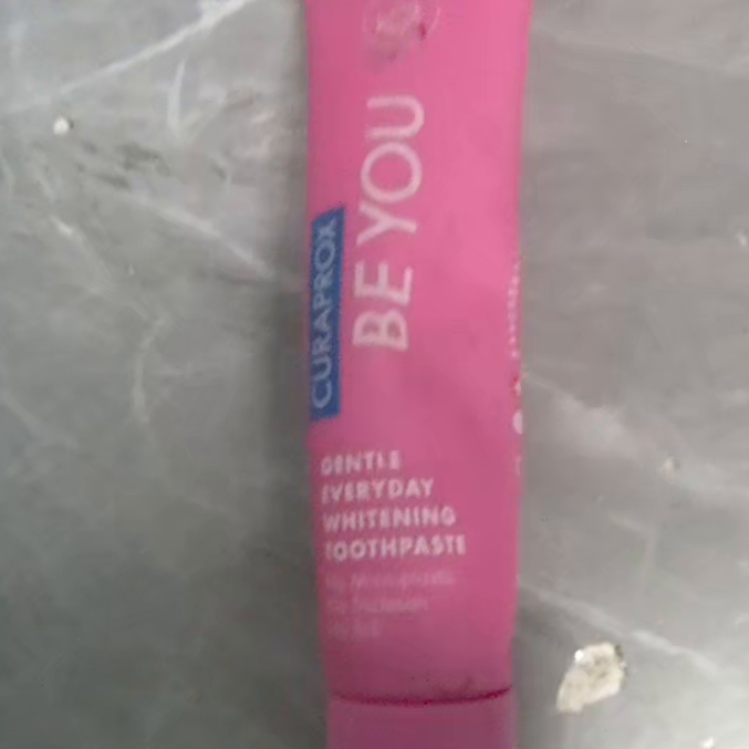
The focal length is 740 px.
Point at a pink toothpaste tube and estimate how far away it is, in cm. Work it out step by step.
Pixel: (419, 2)
Opposite edges: (308, 386), (518, 392)
Span in pixels = √((518 − 308)² + (392 − 386)²) = 210 px
Real span ≈ 3.3 cm
Distance from the camera = focal length × real span / span in pixels = 740 × 3.3 / 210 = 11.6 cm
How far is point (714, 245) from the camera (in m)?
0.14
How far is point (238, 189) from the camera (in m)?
0.14
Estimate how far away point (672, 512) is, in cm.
13.4
